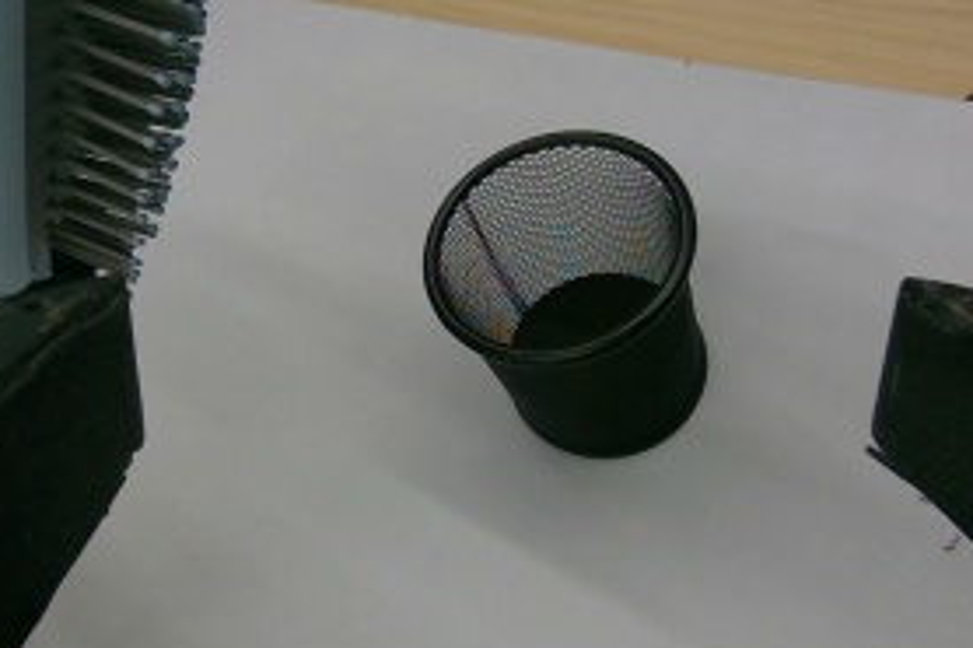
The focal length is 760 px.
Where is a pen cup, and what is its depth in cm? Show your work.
Position in the image: (558, 257)
Edge pixels: (551, 134), (575, 452)
Size in the image = √((575 - 551)² + (452 - 134)²) = 319 px
Real size ≈ 12.4 cm
Distance from the camera = focal length × real size / size in the image = 760 × 12.4 / 319 = 29.5 cm
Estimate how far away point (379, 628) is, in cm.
29.6
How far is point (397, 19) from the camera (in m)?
0.505
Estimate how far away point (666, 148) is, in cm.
37.4
